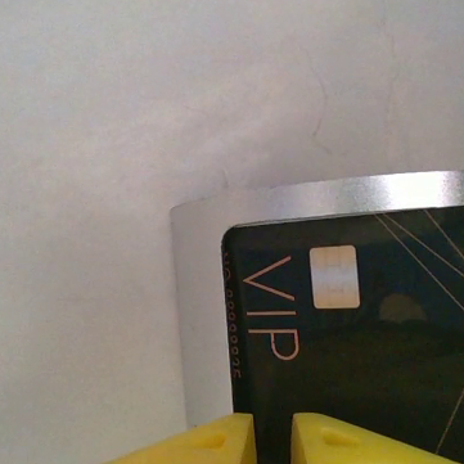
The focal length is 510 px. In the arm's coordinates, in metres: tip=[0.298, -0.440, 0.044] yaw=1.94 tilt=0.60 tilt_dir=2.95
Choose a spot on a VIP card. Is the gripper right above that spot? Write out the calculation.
VIP card: at (393, 368)
Spot straight below the gripper: (272, 438)
Error right in the picture: about 0.016 m
Error up in the picture: about 0.014 m
Picture right, in the arm's axes = (cos(yaw), sin(yaw)) = (cos(1.94), sin(1.94)) = (-0.361, 0.933)
Picture up, in the arm's axes = (-sin(yaw), cos(yaw)) = (-0.933, -0.361)
Move = error right * picture right + error up * picture up = 0.016 * (-0.361, 0.933) + 0.014 * (-0.933, -0.361) = (-0.019, 0.010) m
New position = tip + move = (0.298, -0.440) + (-0.019, 0.010) = (0.279, -0.430) m
Distance to move = sqrt((-0.019)^2 + 0.010^2) = 0.021 m
Lined up (within 0.02 m)? 0.021 >= 0.02, so no
